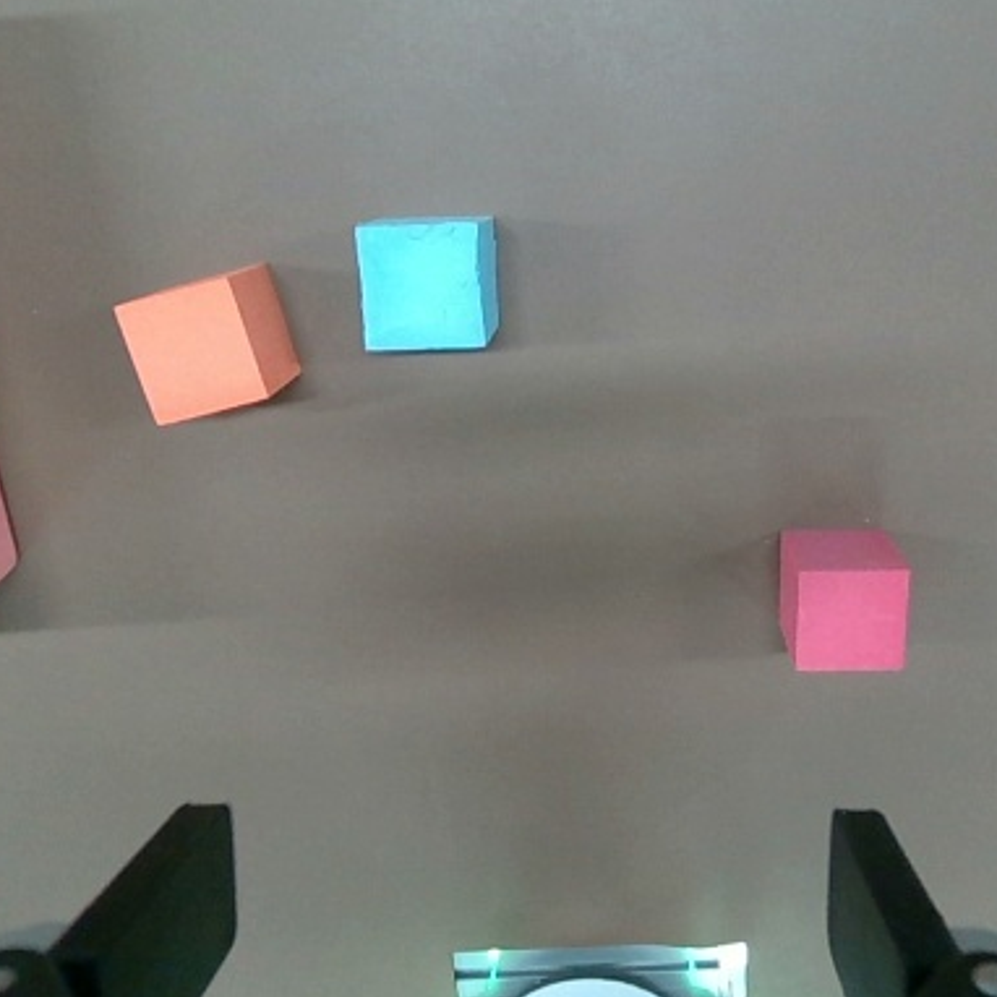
Prompt: how far ahead of the gripper tips is the red block at column 844, row 580 along its axis
(Unit: cm)
Response: 37 cm

Prompt: The red block at column 844, row 580 left of the gripper? Reply YES or NO.
Response: NO

